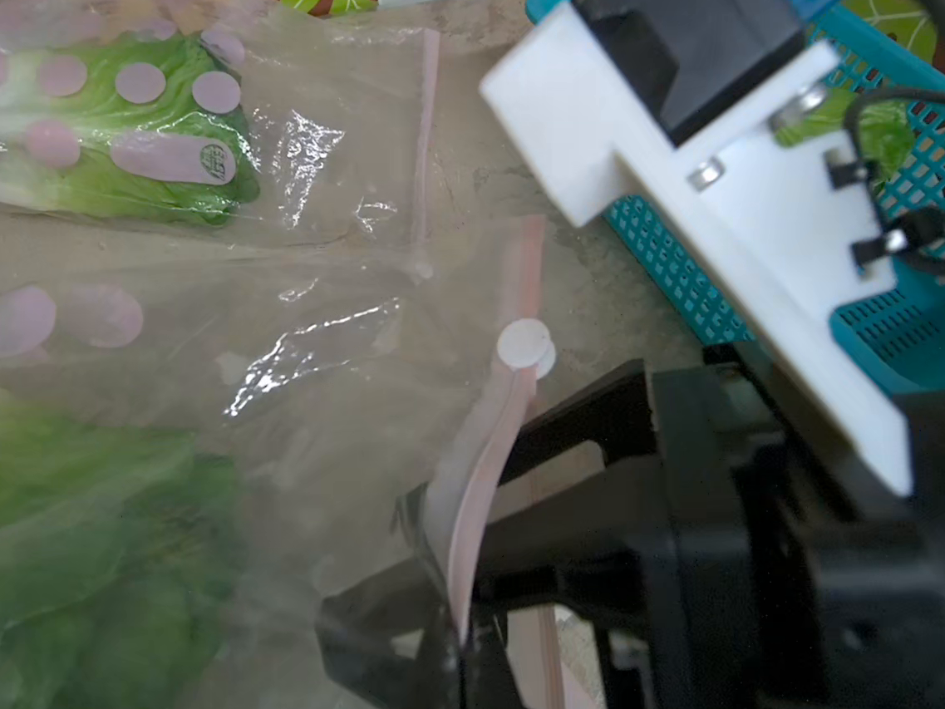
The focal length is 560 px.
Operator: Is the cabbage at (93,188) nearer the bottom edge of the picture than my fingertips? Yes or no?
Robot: no
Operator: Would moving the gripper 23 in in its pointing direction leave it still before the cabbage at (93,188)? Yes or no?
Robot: no
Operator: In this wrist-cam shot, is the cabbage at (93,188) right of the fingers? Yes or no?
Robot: no
